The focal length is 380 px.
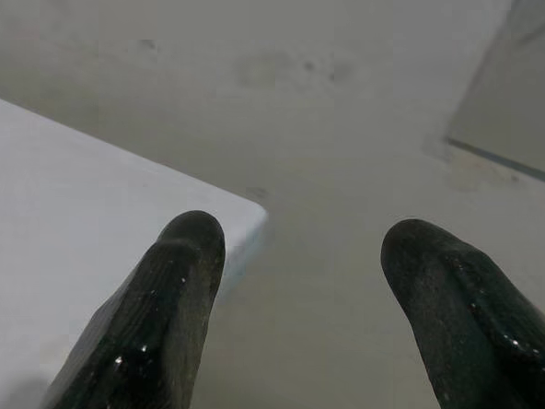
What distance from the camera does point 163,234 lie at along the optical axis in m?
0.088

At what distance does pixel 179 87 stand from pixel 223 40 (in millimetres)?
93

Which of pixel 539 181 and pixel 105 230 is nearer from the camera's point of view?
pixel 105 230

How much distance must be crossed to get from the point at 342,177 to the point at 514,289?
434mm

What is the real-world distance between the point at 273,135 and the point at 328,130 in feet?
0.245

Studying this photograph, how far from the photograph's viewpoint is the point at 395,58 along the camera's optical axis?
428 millimetres

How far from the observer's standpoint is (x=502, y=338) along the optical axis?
0.059m

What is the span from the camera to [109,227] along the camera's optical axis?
30.8 centimetres

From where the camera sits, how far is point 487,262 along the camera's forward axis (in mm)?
72

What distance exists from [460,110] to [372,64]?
0.113 metres

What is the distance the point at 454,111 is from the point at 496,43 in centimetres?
7.7

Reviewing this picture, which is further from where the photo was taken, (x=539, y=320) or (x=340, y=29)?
(x=340, y=29)

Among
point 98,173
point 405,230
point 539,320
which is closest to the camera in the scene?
point 539,320

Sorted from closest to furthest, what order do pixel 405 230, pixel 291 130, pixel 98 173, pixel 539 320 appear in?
pixel 539 320 < pixel 405 230 < pixel 98 173 < pixel 291 130

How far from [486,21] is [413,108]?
10.9 centimetres

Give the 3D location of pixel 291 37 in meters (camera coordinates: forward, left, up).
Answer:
(0.459, -0.023, 0.205)

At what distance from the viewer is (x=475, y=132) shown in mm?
423

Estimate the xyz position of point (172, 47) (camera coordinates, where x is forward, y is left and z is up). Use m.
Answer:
(0.518, 0.137, 0.216)

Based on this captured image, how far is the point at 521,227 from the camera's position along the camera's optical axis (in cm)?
43.8

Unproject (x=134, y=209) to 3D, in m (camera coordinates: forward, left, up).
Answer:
(0.340, 0.123, -0.005)

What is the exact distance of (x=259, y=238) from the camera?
1.175 ft

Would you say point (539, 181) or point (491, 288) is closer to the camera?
point (491, 288)

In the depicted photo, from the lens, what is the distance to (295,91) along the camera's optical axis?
1.571ft
